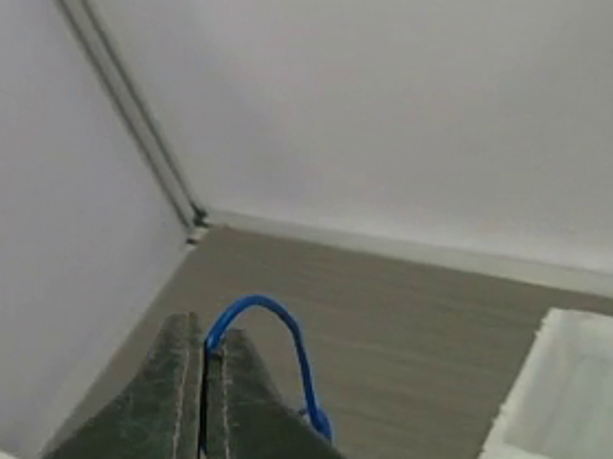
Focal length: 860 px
| pixel (106, 284) rearward offset from pixel (484, 64) (cm) | 27 |
| range pixel (484, 64) to pixel (493, 29) (cm) | 4 |
| viewer distance to pixel (130, 128) (cm) | 99 |
| distance from camera to pixel (34, 413) (cm) | 94 |
| camera depth of pixel (493, 29) (cm) | 70 |
